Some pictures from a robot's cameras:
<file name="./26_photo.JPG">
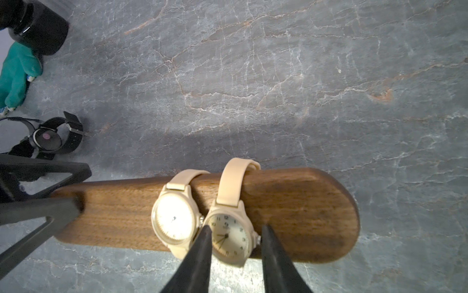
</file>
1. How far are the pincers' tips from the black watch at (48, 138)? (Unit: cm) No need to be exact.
37 cm.
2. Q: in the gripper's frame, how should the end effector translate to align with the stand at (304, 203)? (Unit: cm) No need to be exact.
Right: 4 cm / up: 2 cm.
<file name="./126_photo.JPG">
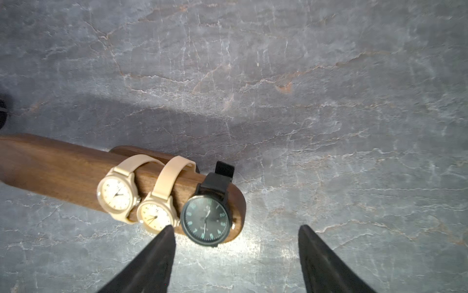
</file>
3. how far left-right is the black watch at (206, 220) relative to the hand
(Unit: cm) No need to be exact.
Left: 2 cm.
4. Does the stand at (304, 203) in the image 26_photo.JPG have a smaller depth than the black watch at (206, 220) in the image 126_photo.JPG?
Yes.
